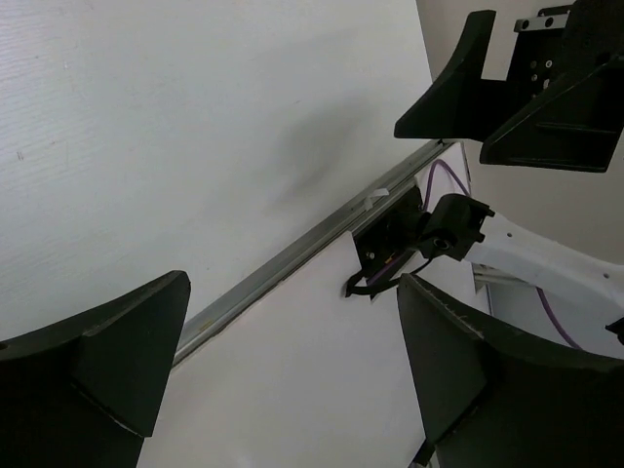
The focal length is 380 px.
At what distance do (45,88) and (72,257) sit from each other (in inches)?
5.38

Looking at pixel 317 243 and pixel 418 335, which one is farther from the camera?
pixel 317 243

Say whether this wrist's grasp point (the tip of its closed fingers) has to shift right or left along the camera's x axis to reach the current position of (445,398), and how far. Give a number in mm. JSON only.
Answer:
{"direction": "right", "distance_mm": 42}

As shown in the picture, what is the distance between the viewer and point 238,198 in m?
0.430

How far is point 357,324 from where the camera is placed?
595mm

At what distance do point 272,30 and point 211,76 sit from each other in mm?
108

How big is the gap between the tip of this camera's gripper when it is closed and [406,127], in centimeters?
21.2

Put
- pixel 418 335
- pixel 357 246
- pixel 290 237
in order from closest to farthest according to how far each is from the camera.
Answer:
1. pixel 418 335
2. pixel 290 237
3. pixel 357 246

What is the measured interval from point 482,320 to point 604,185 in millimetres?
767

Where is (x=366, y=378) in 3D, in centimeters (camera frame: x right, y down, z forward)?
(10.1, 23.0, 62.4)

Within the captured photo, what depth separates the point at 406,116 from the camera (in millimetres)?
309

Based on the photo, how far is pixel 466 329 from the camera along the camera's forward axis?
0.089 metres

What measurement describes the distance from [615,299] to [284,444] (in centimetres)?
44.7

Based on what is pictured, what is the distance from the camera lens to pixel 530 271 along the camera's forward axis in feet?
1.587

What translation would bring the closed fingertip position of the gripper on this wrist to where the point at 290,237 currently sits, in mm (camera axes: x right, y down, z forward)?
(-13, -17, 340)

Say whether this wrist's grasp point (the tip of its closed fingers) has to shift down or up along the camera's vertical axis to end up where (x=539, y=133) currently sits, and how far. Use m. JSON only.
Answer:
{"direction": "up", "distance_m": 0.080}

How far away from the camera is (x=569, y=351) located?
7.6 centimetres

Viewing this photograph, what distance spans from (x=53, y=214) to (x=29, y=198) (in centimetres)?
2.0

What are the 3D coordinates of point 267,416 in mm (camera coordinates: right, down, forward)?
(-47, 226, 480)

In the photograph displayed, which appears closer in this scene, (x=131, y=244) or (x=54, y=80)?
(x=54, y=80)

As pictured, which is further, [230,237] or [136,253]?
[230,237]

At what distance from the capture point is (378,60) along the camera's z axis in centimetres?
58.8

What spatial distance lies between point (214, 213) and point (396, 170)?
0.355m

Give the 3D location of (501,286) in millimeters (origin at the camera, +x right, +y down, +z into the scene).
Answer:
(481, 118, 928)

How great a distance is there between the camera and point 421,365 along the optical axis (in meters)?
0.119

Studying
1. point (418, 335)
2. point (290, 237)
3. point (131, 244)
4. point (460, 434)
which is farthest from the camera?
point (290, 237)

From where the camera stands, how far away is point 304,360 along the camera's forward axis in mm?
520
